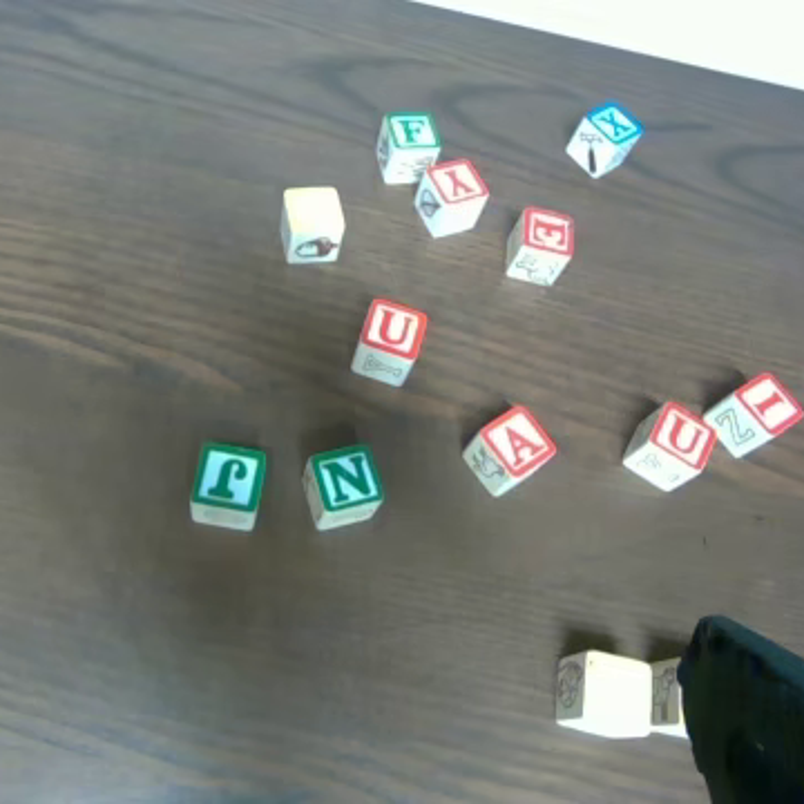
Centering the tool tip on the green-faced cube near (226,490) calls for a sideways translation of four centimetres left.
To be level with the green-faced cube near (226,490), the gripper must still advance twenty-one centimetres.
